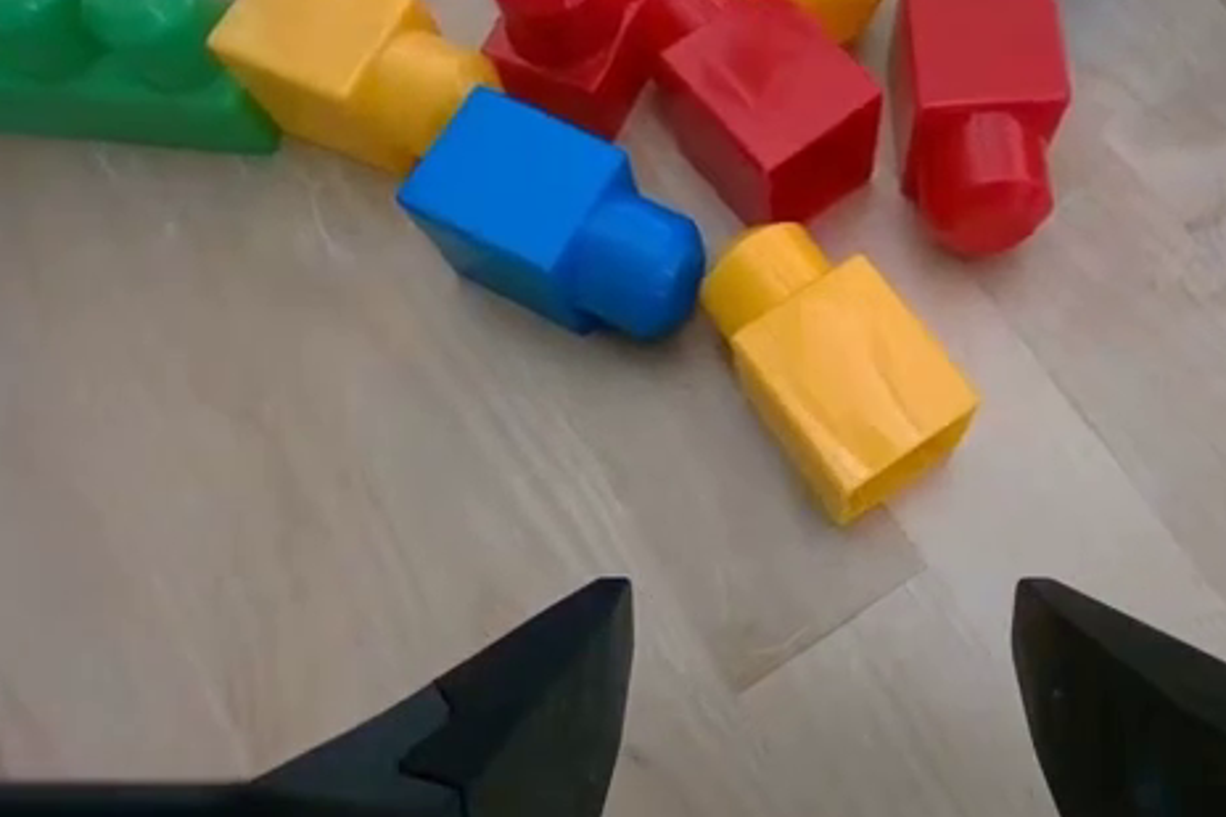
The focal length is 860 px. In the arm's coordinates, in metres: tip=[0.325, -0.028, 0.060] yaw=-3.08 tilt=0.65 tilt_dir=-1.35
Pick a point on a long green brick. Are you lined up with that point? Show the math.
Long green brick: pixel (54, 59)
Where the gripper would land if lowered straight down: (834, 648)
Gap right in the image ~ -0.175 m
Gap up in the image ~ 0.130 m
Image right, in the arm's axes = (cos(yaw), sin(yaw)) = (cos(-3.08), sin(-3.08)) = (-0.998, -0.062)
Image up, in the arm's axes = (-sin(yaw), cos(yaw)) = (0.062, -0.998)
Move = gap right * image right + gap up * image up = -0.175 * (-0.998, -0.062) + 0.130 * (0.062, -0.998) = (0.183, -0.119) m
Target = tip + move = (0.325, -0.028) + (0.183, -0.119) = (0.508, -0.147) m
Length of the move = sqrt(0.183**2 + (-0.119)**2) = 0.218 m
Lined up (within 0.02 m)? 0.218 >= 0.02, so no
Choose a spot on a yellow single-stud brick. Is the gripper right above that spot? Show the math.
Yellow single-stud brick: pixel (862, 395)
Where the gripper would land if lowered straight down: (834, 648)
Gap right in the image ~ 0.007 m
Gap up in the image ~ 0.043 m
Image right, in the arm's axes = (cos(yaw), sin(yaw)) = (cos(-3.08), sin(-3.08)) = (-0.998, -0.062)
Image up, in the arm's axes = (-sin(yaw), cos(yaw)) = (0.062, -0.998)
Move = gap right * image right + gap up * image up = 0.007 * (-0.998, -0.062) + 0.043 * (0.062, -0.998) = (-0.004, -0.043) m
Target = tip + move = (0.325, -0.028) + (-0.004, -0.043) = (0.321, -0.071) m
Length of the move = sqrt((-0.004)**2 + (-0.043)**2) = 0.043 m
Lined up (within 0.02 m)? 0.043 >= 0.02, so no
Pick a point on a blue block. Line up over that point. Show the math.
Blue block: pixel (535, 215)
Where the gripper would land if lowered straight down: (834, 648)
Gap right in the image ~ -0.057 m
Gap up in the image ~ 0.082 m
Image right, in the arm's axes = (cos(yaw), sin(yaw)) = (cos(-3.08), sin(-3.08)) = (-0.998, -0.062)
Image up, in the arm's axes = (-sin(yaw), cos(yaw)) = (0.062, -0.998)
Move = gap right * image right + gap up * image up = -0.057 * (-0.998, -0.062) + 0.082 * (0.062, -0.998) = (0.062, -0.078) m
Target = tip + move = (0.325, -0.028) + (0.062, -0.078) = (0.387, -0.106) m
Length of the move = sqrt(0.062**2 + (-0.078)**2) = 0.100 m
Lined up before moving (within 0.02 m)? 0.100 >= 0.02, so no
